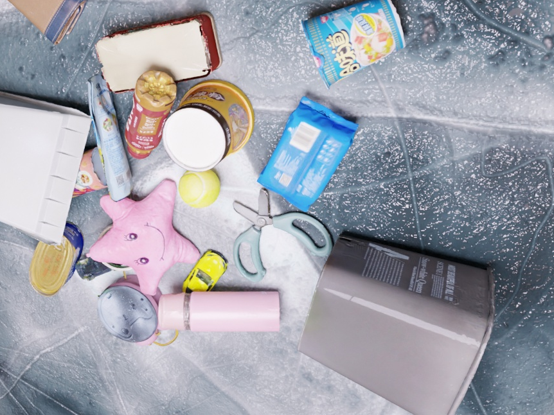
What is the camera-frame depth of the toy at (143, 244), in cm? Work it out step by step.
Opposite edges: (120, 200), (154, 295)
Physical span across the view ~ 16.8 cm
Span in the image = sqrt((154 - 120)**2 + (295 - 200)**2) = 101 px
Focal length ~ 590 px
Distance from the camera = focal length * physical span / span in the image = 590 * 16.8 / 101 = 98.1 cm
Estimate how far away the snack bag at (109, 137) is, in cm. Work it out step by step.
Opposite edges: (94, 74), (122, 199)
Physical span across the view ~ 19.7 cm
Span in the image = sqrt((122 - 94)**2 + (199 - 74)**2) = 128 px
Distance from the camera = focal length * physical span / span in the image = 590 * 19.7 / 128 = 90.8 cm
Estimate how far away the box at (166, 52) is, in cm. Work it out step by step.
Opposite edges: (101, 67), (218, 41)
Physical span across the view ~ 17.3 cm
Span in the image = sqrt((218 - 101)**2 + (67 - 41)**2) = 120 px
Distance from the camera = focal length * physical span / span in the image = 590 * 17.3 / 120 = 85.1 cm
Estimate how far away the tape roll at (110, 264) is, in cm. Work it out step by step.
Opposite edges: (107, 226), (125, 270)
Physical span across the view ~ 8.5 cm
Span in the image = sqrt((125 - 107)**2 + (270 - 226)**2) = 48 px
Distance from the camera = focal length * physical span / span in the image = 590 * 8.5 / 48 = 104.5 cm
